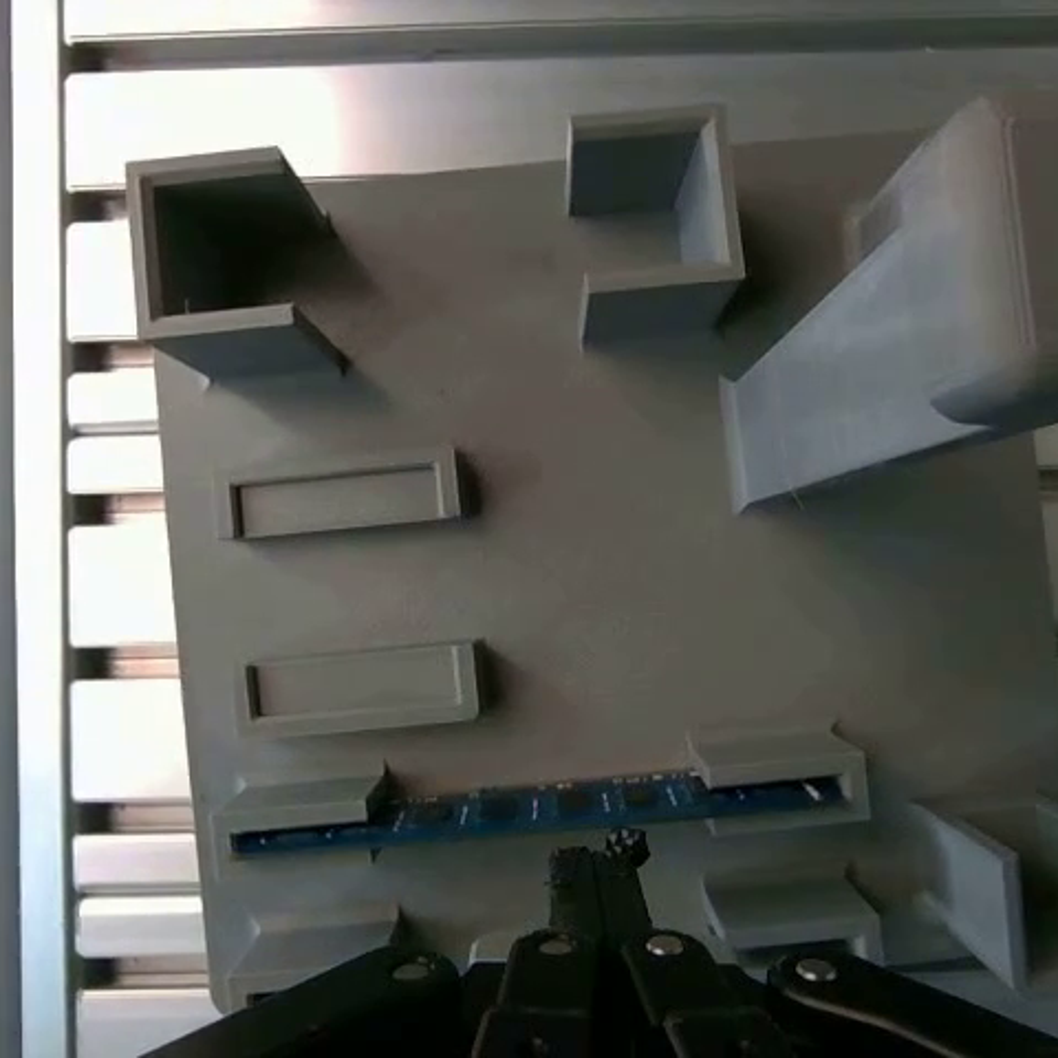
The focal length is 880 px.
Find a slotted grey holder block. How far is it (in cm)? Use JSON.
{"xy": [225, 225], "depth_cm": 20.2}
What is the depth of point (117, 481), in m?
0.224
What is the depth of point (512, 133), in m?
0.224
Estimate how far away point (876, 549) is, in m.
0.215
